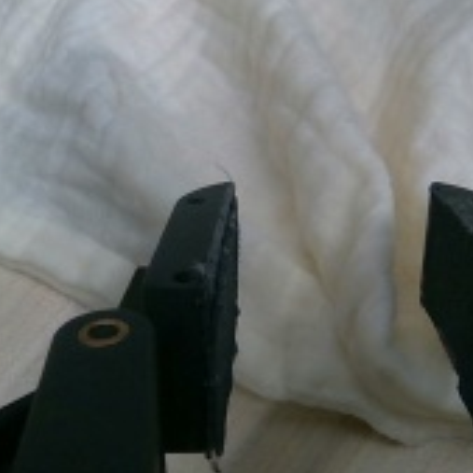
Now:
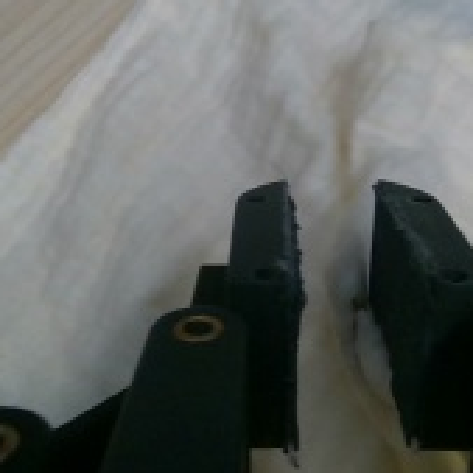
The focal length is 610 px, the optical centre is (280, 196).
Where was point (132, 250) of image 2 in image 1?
[78, 18]
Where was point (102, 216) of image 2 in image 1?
out of view
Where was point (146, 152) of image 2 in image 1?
out of view
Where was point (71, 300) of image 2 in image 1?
[20, 53]
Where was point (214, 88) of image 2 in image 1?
out of view
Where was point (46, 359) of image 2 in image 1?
out of view
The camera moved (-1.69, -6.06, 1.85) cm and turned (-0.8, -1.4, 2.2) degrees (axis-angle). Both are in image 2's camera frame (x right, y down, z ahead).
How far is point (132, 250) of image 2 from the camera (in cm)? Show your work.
Same point in image 1: (78, 18)
Lens distortion: small
Corrected for the turn = (78, 18) rotated by (0.8, 1.4, -2.2) degrees = (87, 18)
Parallax in y = 18 - 250 = -232 px
Pixels from centre = 18 - 196 = -178 px
Depth = (focal length * move down - pixels from centre * move ahead) / parallax = (610 * (-6.06) - (-178) * 1.85) / (-232) = (-3696.6 - (-329.3)) / (-232) = -3367.3 / (-232) = 14.5 cm
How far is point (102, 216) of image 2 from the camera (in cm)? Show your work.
Same point in image 1: out of view, so can't triangulate
Estimated depth ≈ 14.8 cm
